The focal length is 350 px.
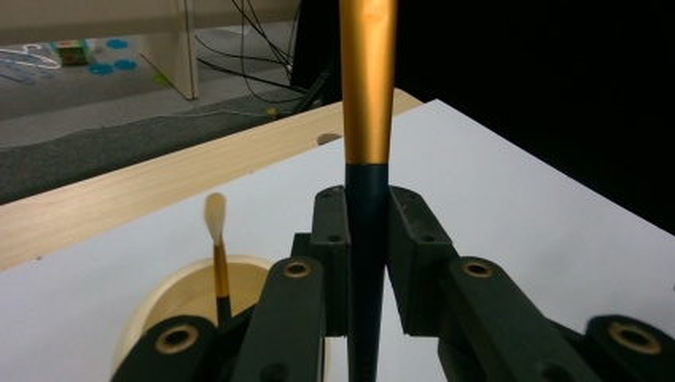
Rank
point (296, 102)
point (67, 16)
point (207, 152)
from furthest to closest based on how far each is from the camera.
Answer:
1. point (296, 102)
2. point (67, 16)
3. point (207, 152)

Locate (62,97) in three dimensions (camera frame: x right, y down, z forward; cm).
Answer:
(-115.2, -39.0, 144.1)

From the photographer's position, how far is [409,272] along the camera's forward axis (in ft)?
0.243

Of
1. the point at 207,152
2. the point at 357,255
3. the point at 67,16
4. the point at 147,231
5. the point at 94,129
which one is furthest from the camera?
the point at 94,129

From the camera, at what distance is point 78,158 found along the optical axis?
1.216 meters

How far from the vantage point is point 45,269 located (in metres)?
0.267

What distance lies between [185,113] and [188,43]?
29.5 centimetres

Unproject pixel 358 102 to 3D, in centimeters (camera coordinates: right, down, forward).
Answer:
(0.6, -2.1, 8.3)

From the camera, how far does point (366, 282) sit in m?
0.093

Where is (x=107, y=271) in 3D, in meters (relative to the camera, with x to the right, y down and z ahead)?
(-0.184, 0.065, 0.275)

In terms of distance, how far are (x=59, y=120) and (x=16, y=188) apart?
1.270 feet

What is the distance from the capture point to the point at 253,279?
0.675 feet

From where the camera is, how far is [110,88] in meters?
1.561

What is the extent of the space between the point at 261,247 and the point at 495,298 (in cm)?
28.2

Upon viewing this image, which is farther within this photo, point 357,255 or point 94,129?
point 94,129

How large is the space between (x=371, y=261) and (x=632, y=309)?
1.335 ft

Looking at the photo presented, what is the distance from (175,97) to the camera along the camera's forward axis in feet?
5.273

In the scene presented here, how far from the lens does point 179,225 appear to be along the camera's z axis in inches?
12.67

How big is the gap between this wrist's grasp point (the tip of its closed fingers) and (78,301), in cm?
25.9

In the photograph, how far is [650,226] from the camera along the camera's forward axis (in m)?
0.457

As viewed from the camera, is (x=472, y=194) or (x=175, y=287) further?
(x=472, y=194)

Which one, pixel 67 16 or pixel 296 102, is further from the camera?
pixel 296 102

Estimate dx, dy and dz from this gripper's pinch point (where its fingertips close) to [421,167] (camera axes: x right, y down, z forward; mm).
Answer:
(104, -37, 351)

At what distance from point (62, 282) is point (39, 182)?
1.138 meters

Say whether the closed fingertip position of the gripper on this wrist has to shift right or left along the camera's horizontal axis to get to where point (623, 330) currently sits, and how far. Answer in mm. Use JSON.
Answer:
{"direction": "right", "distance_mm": 37}

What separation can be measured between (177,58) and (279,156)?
1.359 meters

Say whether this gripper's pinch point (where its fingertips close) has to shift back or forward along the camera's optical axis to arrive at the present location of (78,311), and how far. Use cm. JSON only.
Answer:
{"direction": "forward", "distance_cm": 13.7}
